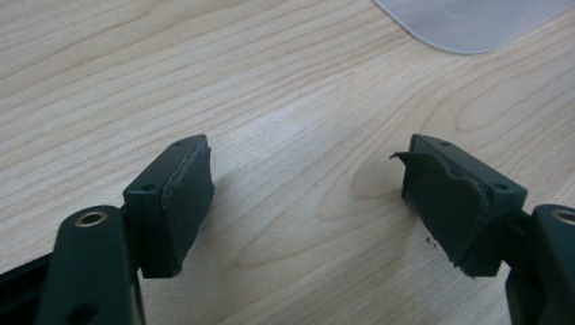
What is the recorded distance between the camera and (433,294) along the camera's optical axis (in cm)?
9.2

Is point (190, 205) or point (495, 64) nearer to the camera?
point (190, 205)

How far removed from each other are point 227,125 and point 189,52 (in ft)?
0.146

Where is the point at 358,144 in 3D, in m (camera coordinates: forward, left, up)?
(0.115, -0.028, 0.007)

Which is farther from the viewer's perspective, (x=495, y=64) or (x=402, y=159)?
(x=495, y=64)

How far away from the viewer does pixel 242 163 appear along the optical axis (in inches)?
4.38

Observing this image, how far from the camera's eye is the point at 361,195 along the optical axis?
0.106m

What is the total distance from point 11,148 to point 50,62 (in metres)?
0.043

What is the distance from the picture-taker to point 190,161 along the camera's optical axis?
8.0 cm

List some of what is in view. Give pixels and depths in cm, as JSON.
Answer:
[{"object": "box", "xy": [475, 20], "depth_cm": 14.2}]

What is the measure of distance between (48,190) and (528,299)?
147 mm

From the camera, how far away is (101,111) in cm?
12.1

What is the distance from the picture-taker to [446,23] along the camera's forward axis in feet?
0.465

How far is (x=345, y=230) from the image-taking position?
0.329 ft

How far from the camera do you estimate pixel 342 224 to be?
0.101 metres

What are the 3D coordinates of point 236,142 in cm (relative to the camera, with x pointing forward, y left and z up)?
(11.5, 2.0, 0.8)

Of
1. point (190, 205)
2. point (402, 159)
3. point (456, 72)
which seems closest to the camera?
point (190, 205)
